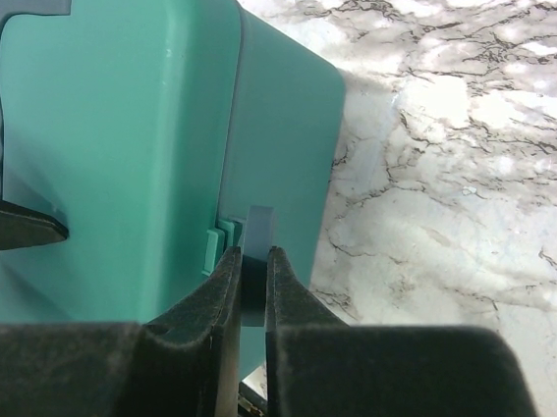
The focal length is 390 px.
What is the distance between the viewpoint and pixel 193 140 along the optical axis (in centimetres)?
14.2

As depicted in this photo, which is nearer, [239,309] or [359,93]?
[239,309]

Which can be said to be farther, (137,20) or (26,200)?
(26,200)

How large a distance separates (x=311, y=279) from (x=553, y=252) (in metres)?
0.15

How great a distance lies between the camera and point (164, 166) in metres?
0.14

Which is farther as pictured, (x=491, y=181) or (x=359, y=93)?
(x=359, y=93)

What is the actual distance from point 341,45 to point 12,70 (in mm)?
194

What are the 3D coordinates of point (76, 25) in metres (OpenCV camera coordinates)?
(-0.085, -0.077, 0.159)

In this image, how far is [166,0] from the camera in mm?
133

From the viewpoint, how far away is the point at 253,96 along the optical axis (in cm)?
16.8

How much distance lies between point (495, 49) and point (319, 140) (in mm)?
110

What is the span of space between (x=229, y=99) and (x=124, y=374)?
0.13 metres

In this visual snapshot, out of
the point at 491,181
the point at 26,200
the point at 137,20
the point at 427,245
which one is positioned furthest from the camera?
the point at 427,245

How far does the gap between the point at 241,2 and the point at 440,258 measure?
0.785 ft

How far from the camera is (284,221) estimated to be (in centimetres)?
22.5

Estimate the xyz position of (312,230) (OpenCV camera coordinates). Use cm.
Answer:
(2.4, 1.5, 26.7)

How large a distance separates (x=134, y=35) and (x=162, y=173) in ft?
0.17

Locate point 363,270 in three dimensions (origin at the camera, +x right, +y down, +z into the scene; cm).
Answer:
(5.8, 4.2, 26.5)

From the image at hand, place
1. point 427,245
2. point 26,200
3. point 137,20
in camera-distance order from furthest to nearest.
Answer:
1. point 427,245
2. point 26,200
3. point 137,20

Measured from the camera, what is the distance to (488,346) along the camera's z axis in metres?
0.03

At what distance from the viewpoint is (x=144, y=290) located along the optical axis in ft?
0.49

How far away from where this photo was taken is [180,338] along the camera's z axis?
68 millimetres

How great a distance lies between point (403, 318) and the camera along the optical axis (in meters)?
0.25
